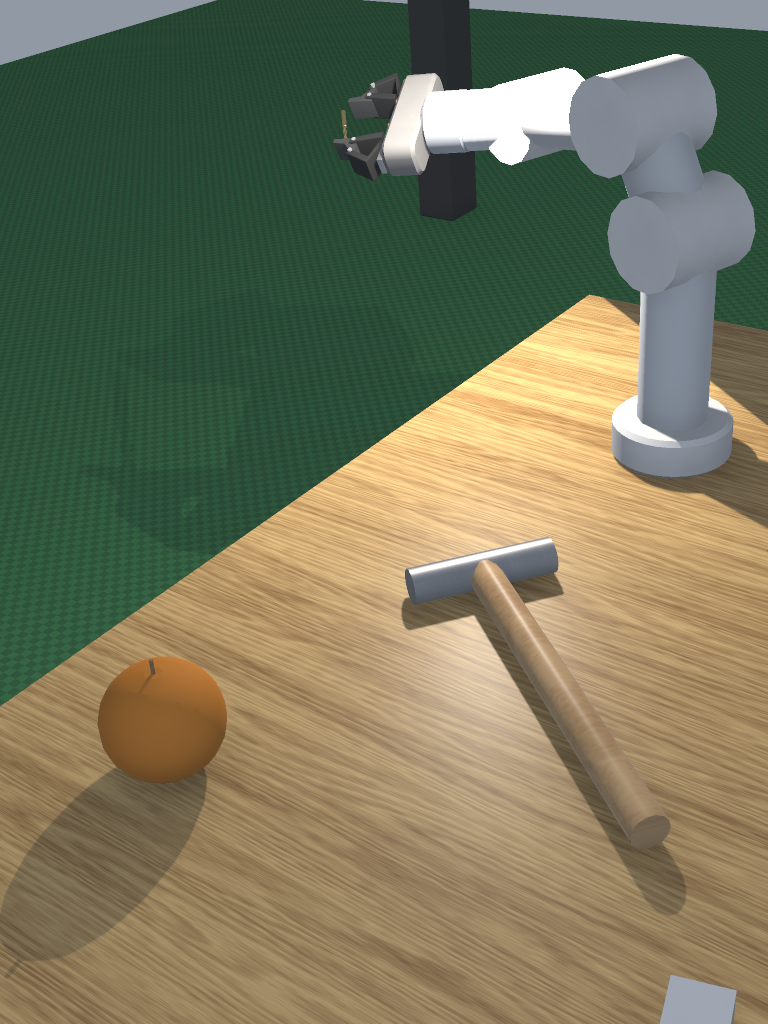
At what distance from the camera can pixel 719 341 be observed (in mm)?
1314

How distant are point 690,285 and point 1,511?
5.353 feet

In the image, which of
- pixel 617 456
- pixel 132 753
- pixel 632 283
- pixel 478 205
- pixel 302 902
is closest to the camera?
pixel 302 902

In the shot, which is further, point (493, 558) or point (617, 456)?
point (617, 456)

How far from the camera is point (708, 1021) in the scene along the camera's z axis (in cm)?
62.3

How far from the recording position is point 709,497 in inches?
42.14

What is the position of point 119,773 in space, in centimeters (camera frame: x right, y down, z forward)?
(-16.7, 16.5, 84.3)

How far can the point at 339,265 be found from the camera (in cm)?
326.5

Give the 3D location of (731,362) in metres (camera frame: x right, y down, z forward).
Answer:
(0.331, -0.142, 1.273)

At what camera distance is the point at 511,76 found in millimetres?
4687

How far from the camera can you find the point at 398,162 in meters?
1.323

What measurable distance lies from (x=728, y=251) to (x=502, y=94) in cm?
35.4

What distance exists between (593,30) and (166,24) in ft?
6.293

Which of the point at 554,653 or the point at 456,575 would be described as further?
the point at 456,575

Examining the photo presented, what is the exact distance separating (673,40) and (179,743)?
15.524 feet

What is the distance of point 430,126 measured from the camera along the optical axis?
1318 millimetres

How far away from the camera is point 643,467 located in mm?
1100

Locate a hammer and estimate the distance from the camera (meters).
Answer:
(547, 672), 0.859 meters
